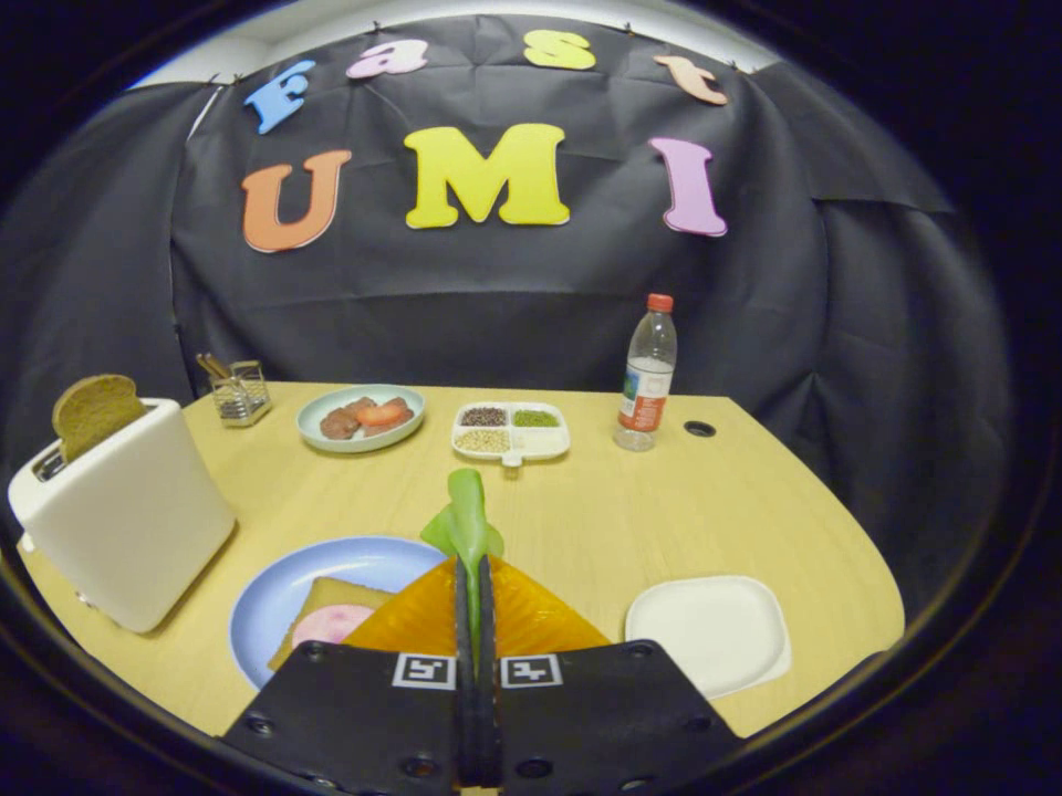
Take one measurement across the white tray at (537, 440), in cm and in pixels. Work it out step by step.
Physical span ≈ 16.2 cm
Edge pixels: (451, 434), (569, 434)
Span in the image = 569 - 451 = 118 px
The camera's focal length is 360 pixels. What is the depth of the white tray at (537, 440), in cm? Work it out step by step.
Depth = focal length × physical span / span in the image = 360 × 16.2 / 118 = 49.4 cm
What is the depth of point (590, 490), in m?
0.380
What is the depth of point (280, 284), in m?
0.735
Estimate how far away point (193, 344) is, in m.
0.769
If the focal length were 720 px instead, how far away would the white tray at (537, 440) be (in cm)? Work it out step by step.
Depth = focal length × physical span / span in the image = 720 × 16.2 / 118 = 98.8 cm
